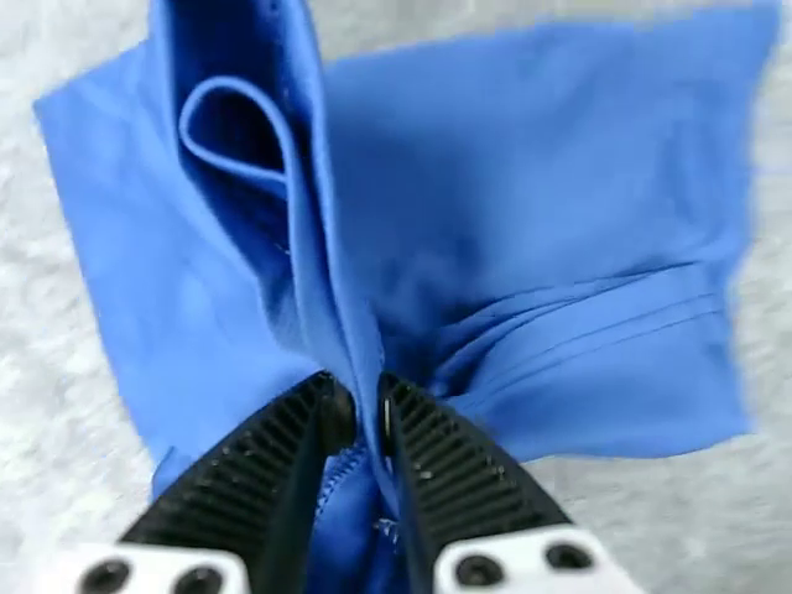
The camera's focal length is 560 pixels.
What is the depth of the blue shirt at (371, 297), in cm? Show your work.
Actual size ~ 22.4 cm
Edge pixels: (90, 297), (728, 297)
Apparent size = 728 - 90 = 638 px
Distance = focal length * actual size / apparent size = 560 * 22.4 / 638 = 19.7 cm
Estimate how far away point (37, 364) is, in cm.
20.4
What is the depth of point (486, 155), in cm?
19.1
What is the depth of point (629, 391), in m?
0.19
